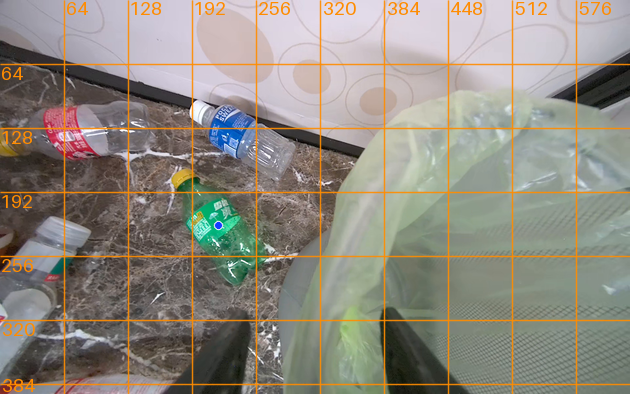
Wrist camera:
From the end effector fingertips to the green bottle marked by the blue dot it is 8.5 inches.
